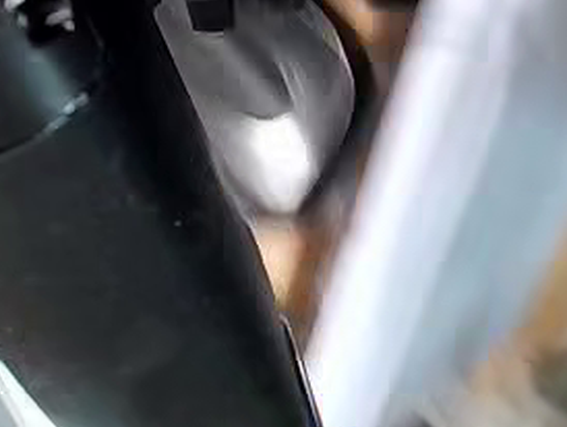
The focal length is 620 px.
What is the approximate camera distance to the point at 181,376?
0.261 ft

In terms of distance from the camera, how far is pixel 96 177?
62mm

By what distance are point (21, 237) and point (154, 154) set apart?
0.64 inches

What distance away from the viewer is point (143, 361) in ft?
0.25

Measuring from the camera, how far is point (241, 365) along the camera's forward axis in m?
0.09

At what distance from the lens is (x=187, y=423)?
0.277 ft

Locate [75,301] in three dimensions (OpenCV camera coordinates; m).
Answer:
(-0.023, 0.010, 0.069)

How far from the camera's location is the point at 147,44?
0.216 feet

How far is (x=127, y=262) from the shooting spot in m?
0.07

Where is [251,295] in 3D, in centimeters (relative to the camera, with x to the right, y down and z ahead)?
(-0.5, 1.1, 8.3)

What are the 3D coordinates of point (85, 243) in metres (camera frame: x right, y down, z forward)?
(-0.021, 0.003, 0.065)

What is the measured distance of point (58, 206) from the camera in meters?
0.06

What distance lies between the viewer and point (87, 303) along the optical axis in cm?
6.9
